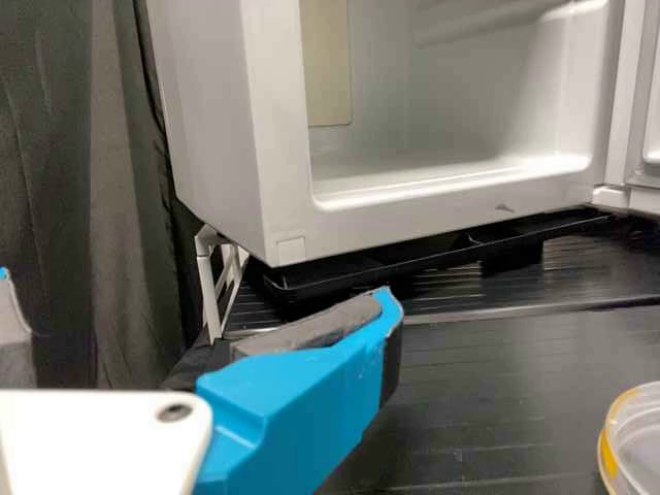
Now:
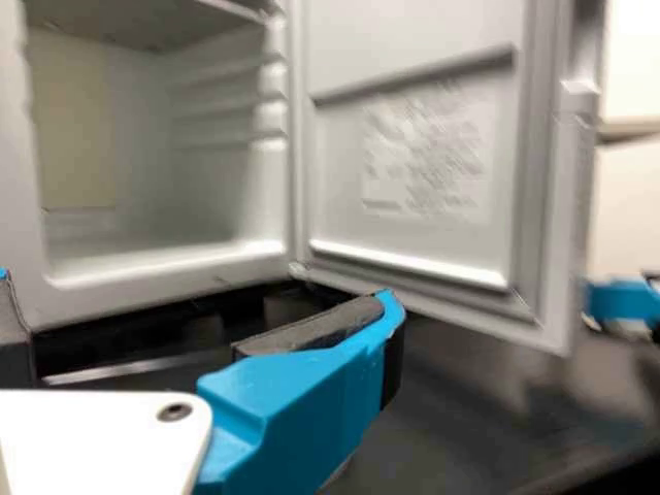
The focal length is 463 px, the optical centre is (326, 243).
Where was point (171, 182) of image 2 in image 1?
[414, 88]
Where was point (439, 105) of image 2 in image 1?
out of view
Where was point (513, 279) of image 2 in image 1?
out of view
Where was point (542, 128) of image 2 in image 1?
out of view
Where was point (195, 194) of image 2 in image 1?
[443, 101]
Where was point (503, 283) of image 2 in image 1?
out of view
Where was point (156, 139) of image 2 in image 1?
[399, 34]
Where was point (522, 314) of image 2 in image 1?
out of view
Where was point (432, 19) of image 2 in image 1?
out of view
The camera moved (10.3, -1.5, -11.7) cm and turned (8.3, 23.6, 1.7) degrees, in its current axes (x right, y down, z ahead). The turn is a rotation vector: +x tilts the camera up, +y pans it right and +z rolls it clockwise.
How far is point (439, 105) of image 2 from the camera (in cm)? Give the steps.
Same point in image 1: out of view, so can't triangulate
Depth by eye ≈ 41.5 cm
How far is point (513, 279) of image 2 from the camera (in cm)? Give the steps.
Same point in image 1: out of view, so can't triangulate
Depth by eye ≈ 36.5 cm
